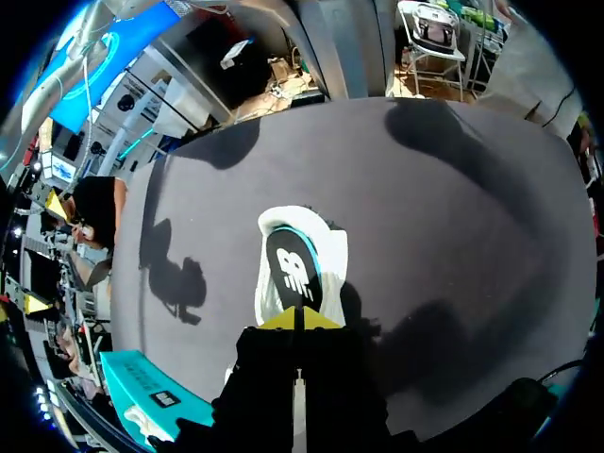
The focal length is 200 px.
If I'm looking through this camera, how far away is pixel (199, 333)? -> About 310 millimetres.
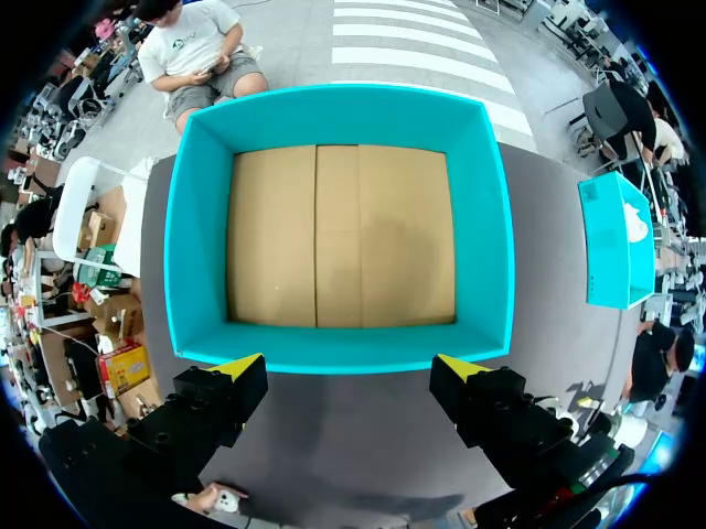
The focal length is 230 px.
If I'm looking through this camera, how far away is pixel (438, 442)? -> About 342 millimetres.
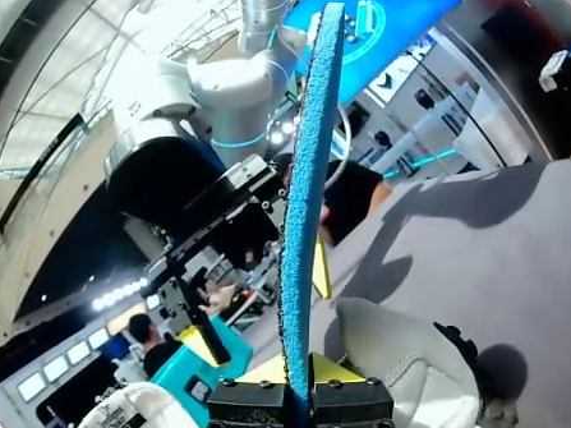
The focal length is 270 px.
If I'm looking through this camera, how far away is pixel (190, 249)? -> About 192 millimetres.
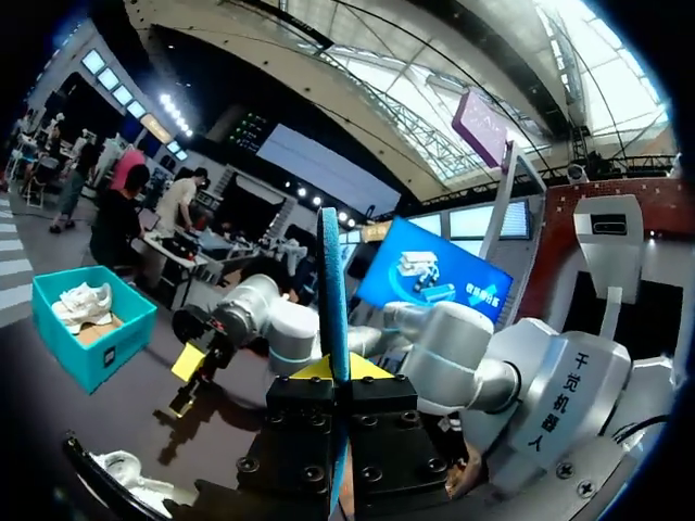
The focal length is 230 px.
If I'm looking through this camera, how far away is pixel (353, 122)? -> About 5063 millimetres.
